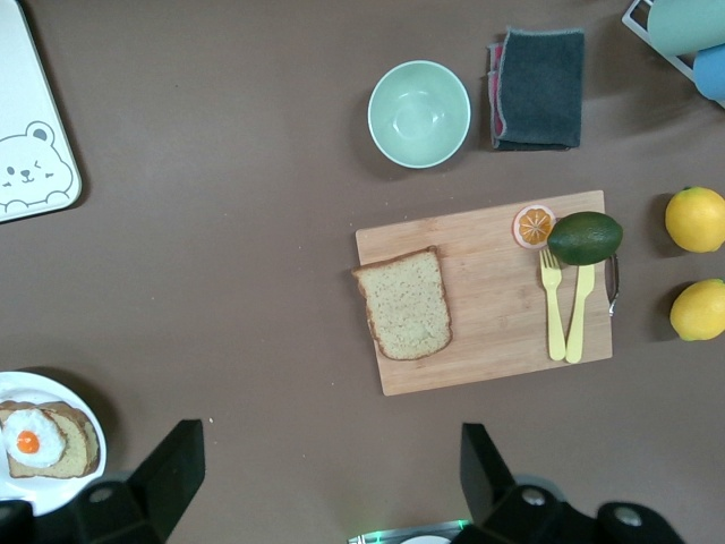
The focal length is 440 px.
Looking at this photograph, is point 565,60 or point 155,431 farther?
point 155,431

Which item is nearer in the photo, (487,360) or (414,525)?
(487,360)

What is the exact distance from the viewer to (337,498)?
66.8 centimetres

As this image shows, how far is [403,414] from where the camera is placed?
64.2cm

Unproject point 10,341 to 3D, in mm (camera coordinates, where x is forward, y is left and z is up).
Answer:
(615, 503, -96)

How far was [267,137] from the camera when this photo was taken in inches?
22.28

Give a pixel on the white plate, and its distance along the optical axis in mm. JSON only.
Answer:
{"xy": [58, 490], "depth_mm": 642}

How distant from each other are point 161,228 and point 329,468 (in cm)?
42.3

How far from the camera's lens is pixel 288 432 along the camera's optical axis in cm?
64.6

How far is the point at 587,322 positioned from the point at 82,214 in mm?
703

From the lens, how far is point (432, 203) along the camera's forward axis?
0.58 meters

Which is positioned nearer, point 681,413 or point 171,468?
point 171,468

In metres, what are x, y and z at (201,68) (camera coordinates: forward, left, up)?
(0.549, 0.207, 0.259)

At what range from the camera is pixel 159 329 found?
2.014ft

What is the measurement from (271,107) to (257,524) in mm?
616

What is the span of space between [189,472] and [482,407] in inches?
22.33

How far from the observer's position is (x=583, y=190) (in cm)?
58.1

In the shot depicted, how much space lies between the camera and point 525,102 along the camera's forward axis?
0.54m
